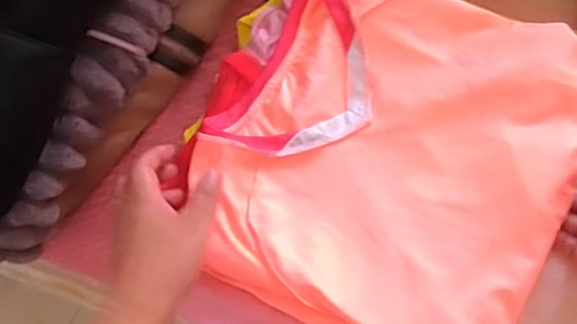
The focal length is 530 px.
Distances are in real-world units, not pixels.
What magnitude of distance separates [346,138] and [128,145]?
0.722 ft

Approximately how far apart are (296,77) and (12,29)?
0.707ft

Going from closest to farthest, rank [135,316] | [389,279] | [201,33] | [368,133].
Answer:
[135,316] < [389,279] < [368,133] < [201,33]

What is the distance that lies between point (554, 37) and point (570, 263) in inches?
8.13

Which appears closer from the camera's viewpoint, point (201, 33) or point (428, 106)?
point (428, 106)

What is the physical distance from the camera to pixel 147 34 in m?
0.504

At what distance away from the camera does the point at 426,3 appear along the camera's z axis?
0.490 meters

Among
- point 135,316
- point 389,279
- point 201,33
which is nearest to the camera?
point 135,316

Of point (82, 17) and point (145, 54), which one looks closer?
point (82, 17)

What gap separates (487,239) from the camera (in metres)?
0.431

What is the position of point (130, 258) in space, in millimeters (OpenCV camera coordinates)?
(-105, 68, 401)

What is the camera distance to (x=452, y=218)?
1.458 ft

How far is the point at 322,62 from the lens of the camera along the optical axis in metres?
0.506

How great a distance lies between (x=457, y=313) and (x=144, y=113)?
355 mm

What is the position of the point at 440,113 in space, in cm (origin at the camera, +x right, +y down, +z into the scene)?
(14.0, -4.4, 47.3)

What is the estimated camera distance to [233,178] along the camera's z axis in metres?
0.491

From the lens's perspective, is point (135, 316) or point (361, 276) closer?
point (135, 316)

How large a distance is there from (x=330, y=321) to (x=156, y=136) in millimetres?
266

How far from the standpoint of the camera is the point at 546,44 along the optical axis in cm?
44.6

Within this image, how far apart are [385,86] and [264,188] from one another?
0.475 ft

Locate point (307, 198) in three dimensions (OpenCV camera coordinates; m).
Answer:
(0.020, 0.033, 0.479)

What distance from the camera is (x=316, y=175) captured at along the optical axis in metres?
0.486

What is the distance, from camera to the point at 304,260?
0.456 meters
